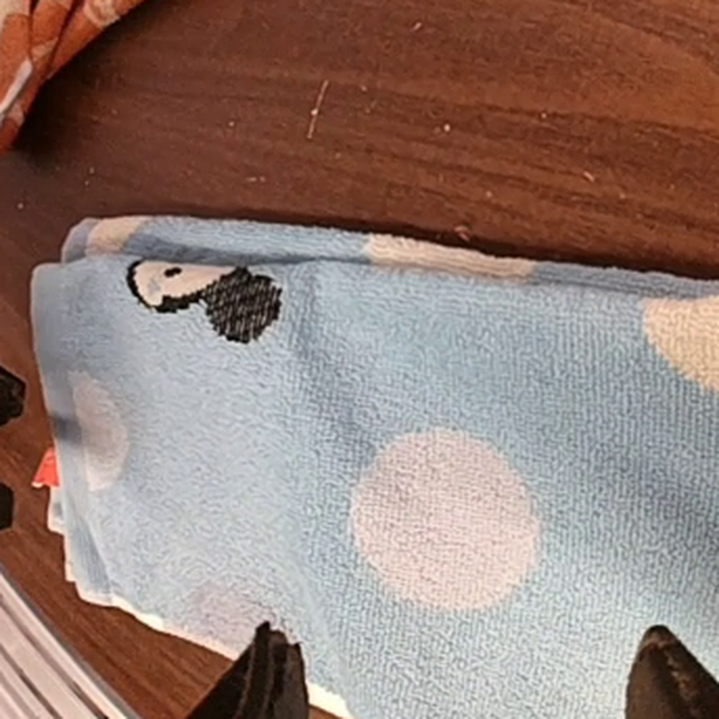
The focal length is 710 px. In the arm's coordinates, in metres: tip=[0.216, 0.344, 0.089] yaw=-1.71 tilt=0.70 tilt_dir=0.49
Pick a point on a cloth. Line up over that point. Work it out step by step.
Cloth: pixel (462, 467)
Going straight down, the gripper lands at: (584, 568)
Gap right in the picture ≈ -0.028 m
Gap up in the picture ≈ 0.022 m
Picture right, in the arm's axes = (cos(yaw), sin(yaw)) = (cos(-1.71), sin(-1.71)) = (-0.139, -0.990)
Picture up, in the arm's axes = (-sin(yaw), cos(yaw)) = (0.990, -0.139)
Move = gap right · picture right + gap up · picture up = -0.028 · (-0.139, -0.990) + 0.022 · (0.990, -0.139) = (0.026, 0.025) m
New position = tip + move = (0.216, 0.344) + (0.026, 0.025) = (0.242, 0.369) m
Distance to move = √(0.026² + 0.025²) = 0.036 m
Already lined up (within 0.02 m)? 0.036 ≥ 0.02, so no
